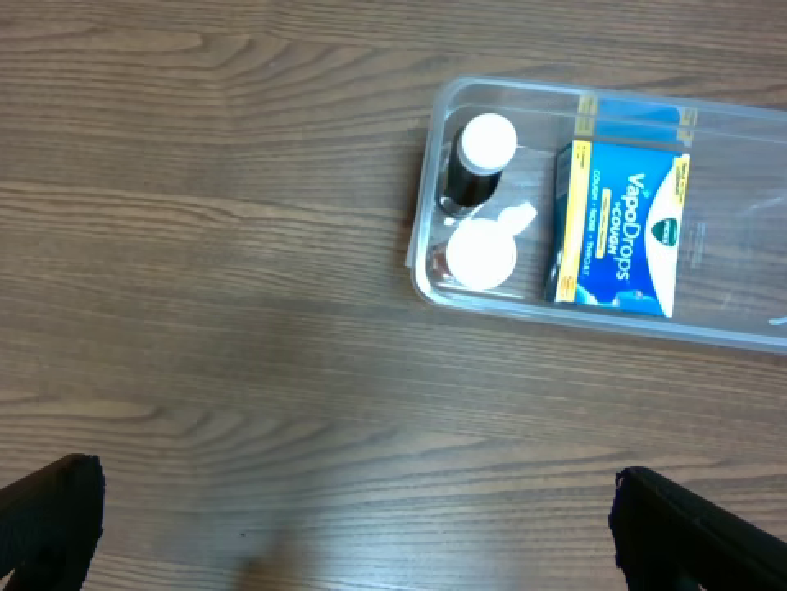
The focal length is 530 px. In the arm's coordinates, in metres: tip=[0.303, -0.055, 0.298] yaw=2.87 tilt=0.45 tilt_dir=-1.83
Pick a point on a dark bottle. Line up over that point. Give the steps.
Dark bottle: pixel (487, 138)
Where the gripper would land: (356, 338)
Offset right in the picture ≈ 0.069 m
Offset up in the picture ≈ 0.118 m
Picture right, in the arm's axes = (cos(yaw), sin(yaw)) = (cos(2.87), sin(2.87)) = (-0.963, 0.268)
Picture up, in the arm's axes = (-sin(yaw), cos(yaw)) = (-0.268, -0.963)
Move = offset right * picture right + offset up * picture up = 0.069 * (-0.963, 0.268) + 0.118 * (-0.268, -0.963) = (-0.098, -0.095) m
Target = tip + move = (0.303, -0.055) + (-0.098, -0.095) = (0.205, -0.150) m
Length of the move = sqrt((-0.098)^2 + (-0.095)^2) = 0.136 m
Lined up before moving (within 0.02 m)? 0.136 >= 0.02, so no
